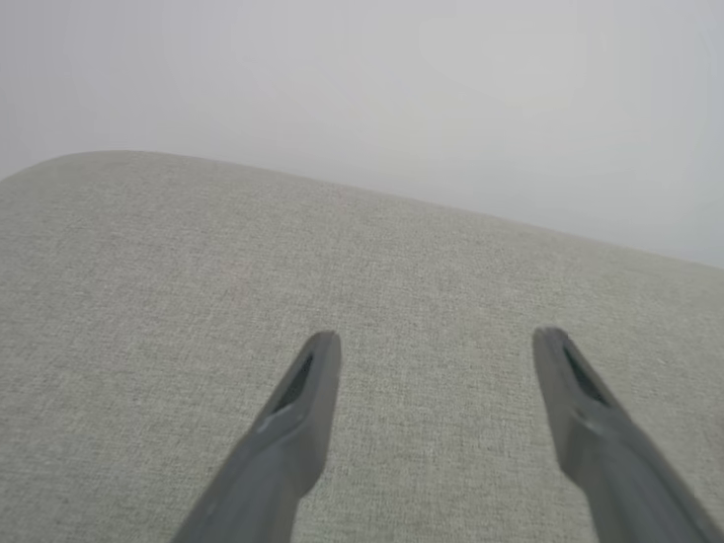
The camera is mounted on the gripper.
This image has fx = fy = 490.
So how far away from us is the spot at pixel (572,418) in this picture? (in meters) around 0.074 m
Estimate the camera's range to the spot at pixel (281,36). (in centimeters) around 48.7 cm
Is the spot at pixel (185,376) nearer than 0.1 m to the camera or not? no
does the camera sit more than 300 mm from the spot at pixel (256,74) yes
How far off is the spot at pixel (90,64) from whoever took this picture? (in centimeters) around 51.9 cm
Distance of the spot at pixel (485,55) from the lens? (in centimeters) around 47.6 cm
